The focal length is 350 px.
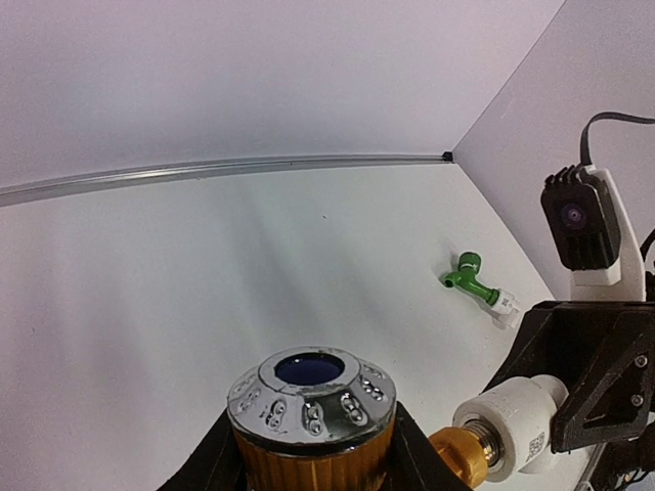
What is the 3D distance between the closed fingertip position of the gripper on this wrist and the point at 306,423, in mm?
37

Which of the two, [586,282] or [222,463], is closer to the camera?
[222,463]

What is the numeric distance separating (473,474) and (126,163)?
1.680 ft

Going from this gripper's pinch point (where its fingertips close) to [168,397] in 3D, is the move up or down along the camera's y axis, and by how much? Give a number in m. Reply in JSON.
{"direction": "down", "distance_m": 0.098}

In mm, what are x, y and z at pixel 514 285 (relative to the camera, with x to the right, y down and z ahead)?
(383, 91, 606)

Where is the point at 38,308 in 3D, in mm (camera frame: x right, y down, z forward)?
(-290, 71, 275)

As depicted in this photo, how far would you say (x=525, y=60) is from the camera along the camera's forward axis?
0.632 meters

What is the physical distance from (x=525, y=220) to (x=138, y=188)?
2.565 ft

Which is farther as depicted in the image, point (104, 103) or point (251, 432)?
point (104, 103)

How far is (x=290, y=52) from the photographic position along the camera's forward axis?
42.2 cm

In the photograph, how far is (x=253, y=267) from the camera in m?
0.414

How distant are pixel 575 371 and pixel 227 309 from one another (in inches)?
12.94

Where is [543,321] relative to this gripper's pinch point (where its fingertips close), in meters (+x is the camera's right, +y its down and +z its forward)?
(0.127, -0.005, 0.071)

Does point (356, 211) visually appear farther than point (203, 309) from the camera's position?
Yes

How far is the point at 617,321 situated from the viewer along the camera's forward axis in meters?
0.126

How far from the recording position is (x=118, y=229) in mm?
368

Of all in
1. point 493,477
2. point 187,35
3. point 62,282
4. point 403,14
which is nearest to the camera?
point 493,477

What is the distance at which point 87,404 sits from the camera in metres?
0.248

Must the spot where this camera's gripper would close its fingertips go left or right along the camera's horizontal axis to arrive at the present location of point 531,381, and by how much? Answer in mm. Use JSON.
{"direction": "right", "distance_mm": 89}

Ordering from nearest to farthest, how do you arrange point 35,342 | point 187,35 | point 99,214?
1. point 35,342
2. point 187,35
3. point 99,214

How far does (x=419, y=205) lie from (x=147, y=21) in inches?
20.90

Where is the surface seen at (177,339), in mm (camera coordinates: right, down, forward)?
(-144, 101, 325)

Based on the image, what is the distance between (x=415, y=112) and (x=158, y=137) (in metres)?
0.481

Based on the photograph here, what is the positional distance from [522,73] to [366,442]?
85.8 centimetres

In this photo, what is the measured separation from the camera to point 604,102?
507 mm

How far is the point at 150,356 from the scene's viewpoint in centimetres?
30.3

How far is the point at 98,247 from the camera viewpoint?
0.345 m
